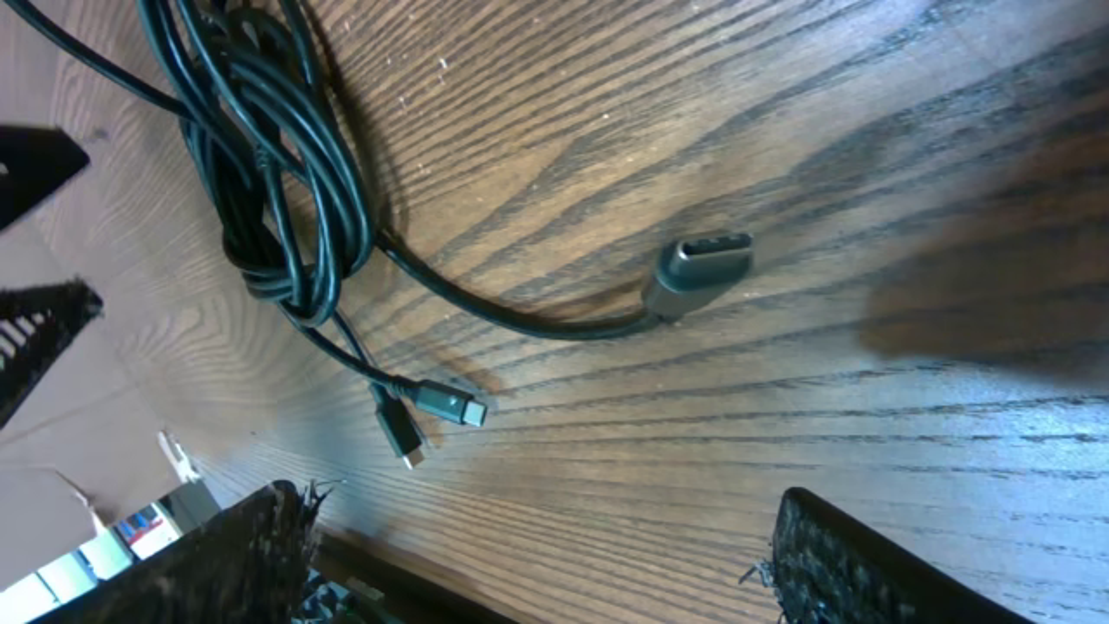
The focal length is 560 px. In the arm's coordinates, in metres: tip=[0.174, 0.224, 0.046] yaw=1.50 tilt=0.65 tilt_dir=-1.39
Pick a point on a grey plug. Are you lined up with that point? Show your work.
Grey plug: at (704, 262)
Going straight down, the gripper lands at: (696, 347)
Error right in the image: about 0.002 m
Error up in the image: about 0.029 m
Image right, in the arm's axes = (cos(yaw), sin(yaw)) = (cos(1.50), sin(1.50)) = (0.071, 0.997)
Image up, in the arm's axes = (-sin(yaw), cos(yaw)) = (-0.997, 0.071)
Move = error right * image right + error up * image up = 0.002 * (0.071, 0.997) + 0.029 * (-0.997, 0.071) = (-0.029, 0.004) m
Target = tip + move = (0.174, 0.224) + (-0.029, 0.004) = (0.145, 0.228) m
Length of the move = sqrt((-0.029)^2 + 0.004^2) = 0.029 m
Lined up (within 0.02 m)? 0.029 >= 0.02, so no
